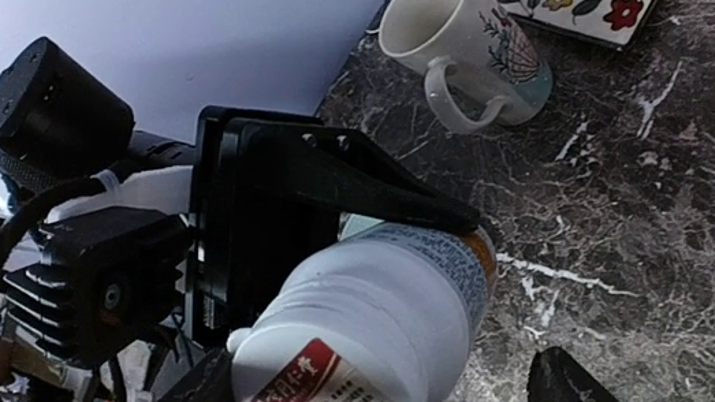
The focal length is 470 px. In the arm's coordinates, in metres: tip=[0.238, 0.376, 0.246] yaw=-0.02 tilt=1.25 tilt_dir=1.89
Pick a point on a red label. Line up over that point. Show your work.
Red label: pixel (295, 386)
Where the gripper would land: (386, 375)
Error right in the picture ≈ -0.002 m
Error up in the picture ≈ -0.005 m
Picture right, in the arm's axes = (cos(yaw), sin(yaw)) = (cos(-0.02), sin(-0.02)) = (1.000, -0.020)
Picture up, in the arm's axes = (-sin(yaw), cos(yaw)) = (0.020, 1.000)
Move = error right × picture right + error up × picture up = -0.002 × (1.000, -0.020) + (-0.005) × (0.020, 1.000) = (-0.002, -0.005) m
Goal = tip + move = (0.238, 0.376) + (-0.002, -0.005) = (0.236, 0.371) m
Length of the move = √((-0.002)² + (-0.005)²) = 0.005 m
Lined up to begin with (within 0.02 m)? 0.005 < 0.02, so yes
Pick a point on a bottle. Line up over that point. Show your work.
Bottle: pixel (360, 347)
Where the gripper would land: (386, 375)
Error right in the picture ≈ 0.013 m (measured in the arm's xy plane; from this camera angle, the point appears left of the landing spot)
Error up in the picture ≈ 0.001 m
Picture right, in the arm's axes = (cos(yaw), sin(yaw)) = (cos(-0.02), sin(-0.02)) = (1.000, -0.020)
Picture up, in the arm's axes = (-sin(yaw), cos(yaw)) = (0.020, 1.000)
Move = error right × picture right + error up × picture up = 0.013 × (1.000, -0.020) + 0.001 × (0.020, 1.000) = (0.013, 0.001) m
Goal = tip + move = (0.238, 0.376) + (0.013, 0.001) = (0.251, 0.377) m
Length of the move = √(0.013² + 0.001²) = 0.013 m
Lined up to begin with (within 0.02 m)? 0.013 < 0.02, so yes
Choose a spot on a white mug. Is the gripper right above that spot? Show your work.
White mug: pixel (475, 60)
Where the gripper would land: (386, 375)
Error right in the picture ≈ -0.044 m (measured in the arm's xy plane; from this camera angle, the point appears right of the landing spot)
Error up in the picture ≈ 0.234 m
Picture right, in the arm's axes = (cos(yaw), sin(yaw)) = (cos(-0.02), sin(-0.02)) = (1.000, -0.020)
Picture up, in the arm's axes = (-sin(yaw), cos(yaw)) = (0.020, 1.000)
Move = error right × picture right + error up × picture up = -0.044 × (1.000, -0.020) + 0.234 × (0.020, 1.000) = (-0.039, 0.235) m
Goal = tip + move = (0.238, 0.376) + (-0.039, 0.235) = (0.199, 0.611) m
Length of the move = √((-0.039)² + 0.235²) = 0.238 m
Lined up (within 0.02 m)? 0.238 ≥ 0.02, so no
